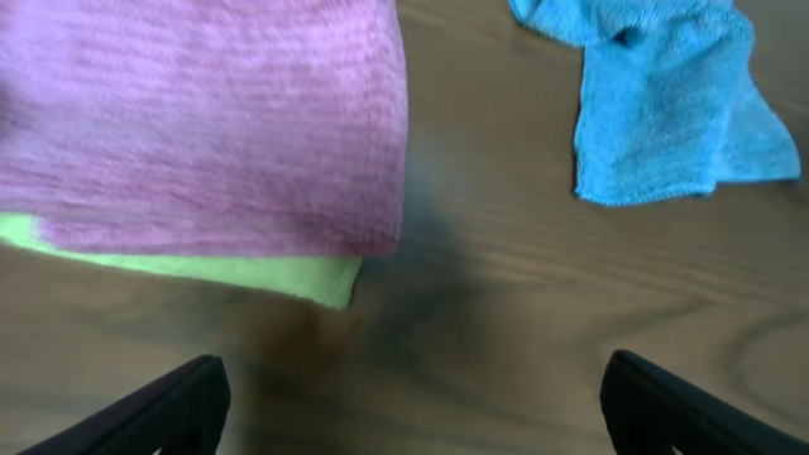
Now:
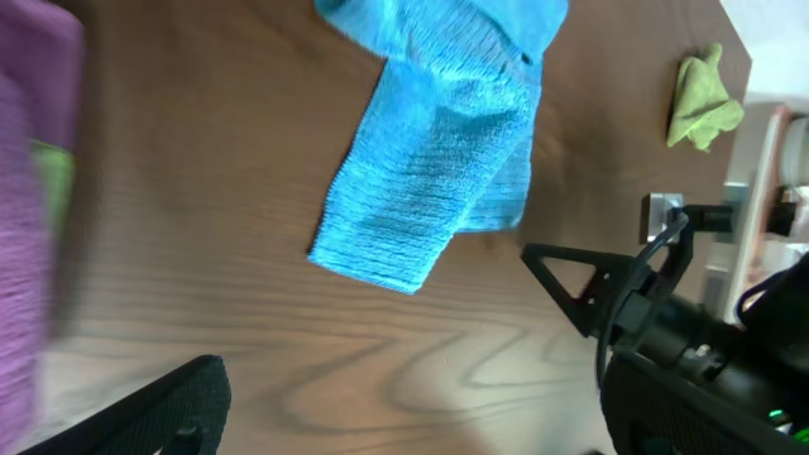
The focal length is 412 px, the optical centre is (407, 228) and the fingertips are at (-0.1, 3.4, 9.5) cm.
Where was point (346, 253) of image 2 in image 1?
[613, 186]
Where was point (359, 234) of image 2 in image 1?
[618, 170]
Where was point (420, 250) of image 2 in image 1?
[694, 149]
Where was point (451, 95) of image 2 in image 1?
[653, 61]
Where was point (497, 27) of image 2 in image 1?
out of view
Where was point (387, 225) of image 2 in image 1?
[644, 151]
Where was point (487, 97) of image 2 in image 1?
[692, 39]
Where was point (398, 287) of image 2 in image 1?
[688, 189]
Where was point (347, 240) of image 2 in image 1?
[609, 177]
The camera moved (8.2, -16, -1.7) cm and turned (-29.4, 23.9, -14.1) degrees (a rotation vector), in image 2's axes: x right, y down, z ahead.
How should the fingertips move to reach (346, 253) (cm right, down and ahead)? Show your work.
Match in image 1: (613, 186)
Lens distortion: small
With the camera's turn undone = (613, 186) rotated by (29.4, -23.9, 14.1) degrees = (473, -4)
Disparity in y = -4 - 253 = -257 px
Pixels from centre = -4 - 228 = -232 px
Depth = (focal length * move down - pixels from centre * move ahead) / disparity = (412 * (-16) - (-232) * (-1.7)) / (-257) = (-6592 - 394.4) / (-257) = -6986.4 / (-257) = 27.2 cm
Right of the camera = (x - centre x) * depth / focal length = (346 - 407) * 27.2 / 412 = -4.0 cm
Down from the camera = (y - centre y) * depth / focal length = (253 - 228) * 27.2 / 412 = 1.7 cm
From the fingertips = (right, down, depth) - fingertips = (-4.0, 1.7, 27.2) - (-0.1, 3.4, 9.5) = (-3.9, -1.7, 17.7) cm
Between the fingers? no
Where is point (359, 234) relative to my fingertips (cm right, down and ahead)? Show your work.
Match in image 1: (618, 170)
Lens distortion: small
With the camera's turn undone = (618, 170) rotated by (29.4, -23.9, 14.1) degrees = (484, -20)
Disparity in y = -20 - 234 = -254 px
Pixels from centre = -20 - 228 = -248 px
Depth = (focal length * move down - pixels from centre * move ahead) / disparity = (412 * (-16) - (-248) * (-1.7)) / (-254) = (-6592 - 421.6) / (-254) = -7013.6 / (-254) = 27.6 cm
Right of the camera = (x - centre x) * depth / focal length = (359 - 407) * 27.6 / 412 = -3.2 cm
Down from the camera = (y - centre y) * depth / focal length = (234 - 228) * 27.6 / 412 = 0.4 cm
From the fingertips = (right, down, depth) - fingertips = (-3.2, 0.4, 27.6) - (-0.1, 3.4, 9.5) = (-3.1, -3.0, 18.1) cm
Between the fingers? no
